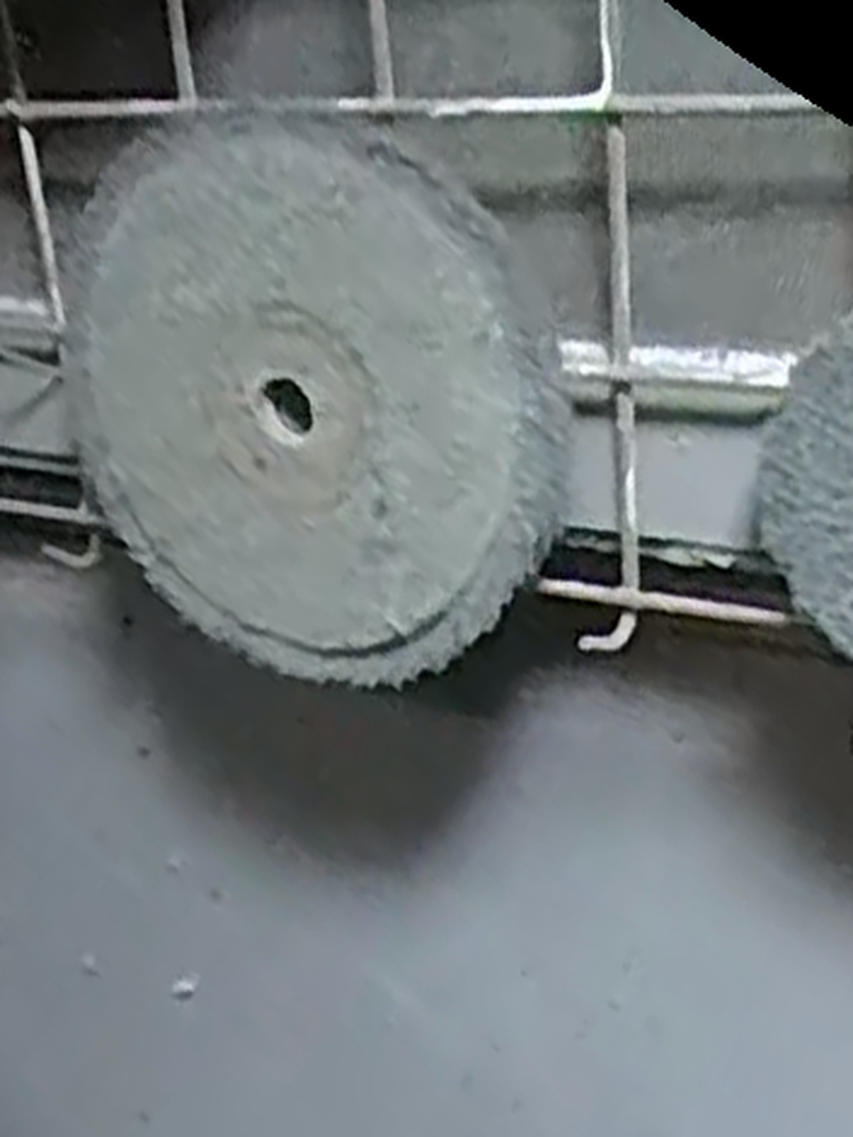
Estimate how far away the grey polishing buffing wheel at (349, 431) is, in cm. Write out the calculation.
Edges: (315, 110), (315, 680)
Physical size ≈ 13.3 cm
Size in the image = 680 − 110 = 570 px
Focal length ≈ 1650 px
Depth = focal length × physical size / size in the image = 1650 × 13.3 / 570 = 38.5 cm
